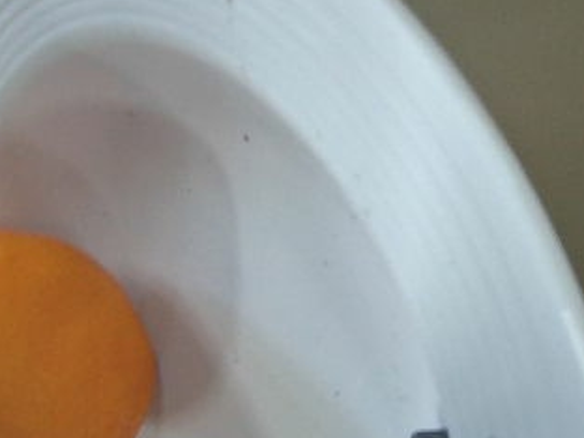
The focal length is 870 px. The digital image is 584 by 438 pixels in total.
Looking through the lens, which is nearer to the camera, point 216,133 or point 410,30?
point 410,30

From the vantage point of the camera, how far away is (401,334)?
16.2 cm

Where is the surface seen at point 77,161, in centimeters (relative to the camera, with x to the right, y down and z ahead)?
(-5.1, -1.4, 21.9)

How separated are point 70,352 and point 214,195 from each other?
0.171ft

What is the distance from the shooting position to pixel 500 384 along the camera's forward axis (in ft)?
0.412

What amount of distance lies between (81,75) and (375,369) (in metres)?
0.091

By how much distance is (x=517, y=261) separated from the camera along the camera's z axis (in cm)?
11.9

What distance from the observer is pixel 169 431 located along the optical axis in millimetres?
226

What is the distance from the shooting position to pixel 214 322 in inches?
8.29

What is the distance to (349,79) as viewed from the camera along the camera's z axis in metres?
0.133

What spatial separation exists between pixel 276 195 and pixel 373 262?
3.1 cm

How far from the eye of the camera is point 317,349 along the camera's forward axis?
0.189 m

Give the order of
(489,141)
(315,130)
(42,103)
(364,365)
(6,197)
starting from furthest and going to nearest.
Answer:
(6,197)
(42,103)
(364,365)
(315,130)
(489,141)

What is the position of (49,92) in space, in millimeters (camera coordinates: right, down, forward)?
(-55, -29, 209)

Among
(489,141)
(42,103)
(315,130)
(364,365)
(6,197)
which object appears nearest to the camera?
(489,141)

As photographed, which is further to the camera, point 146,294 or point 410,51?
point 146,294

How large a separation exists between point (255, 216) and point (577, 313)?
87 millimetres

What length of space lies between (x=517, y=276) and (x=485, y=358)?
0.048ft

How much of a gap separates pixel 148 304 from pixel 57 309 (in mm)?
21

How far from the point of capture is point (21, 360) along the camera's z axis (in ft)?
0.677

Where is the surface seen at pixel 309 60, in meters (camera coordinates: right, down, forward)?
(0.003, -0.025, 0.139)

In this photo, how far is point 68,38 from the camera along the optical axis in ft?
0.630

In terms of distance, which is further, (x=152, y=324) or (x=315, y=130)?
(x=152, y=324)
